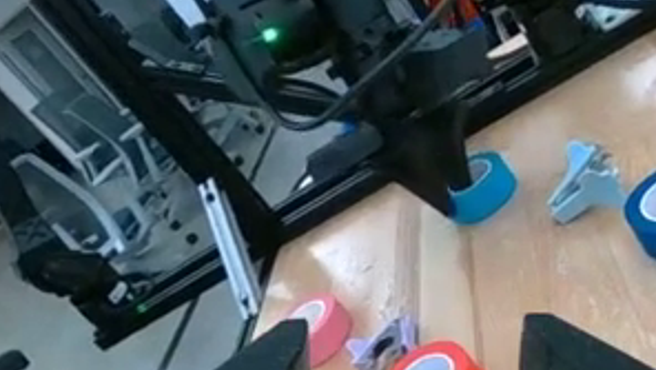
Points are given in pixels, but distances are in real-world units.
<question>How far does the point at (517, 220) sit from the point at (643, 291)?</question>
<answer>Approx. 0.145 m.</answer>
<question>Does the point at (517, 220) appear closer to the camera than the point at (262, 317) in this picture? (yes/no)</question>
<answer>Yes.</answer>
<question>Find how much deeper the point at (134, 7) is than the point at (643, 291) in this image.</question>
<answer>Approx. 4.774 m.</answer>
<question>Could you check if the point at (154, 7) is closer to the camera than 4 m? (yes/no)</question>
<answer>No.</answer>
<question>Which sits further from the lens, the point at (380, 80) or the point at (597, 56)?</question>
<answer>The point at (597, 56).</answer>
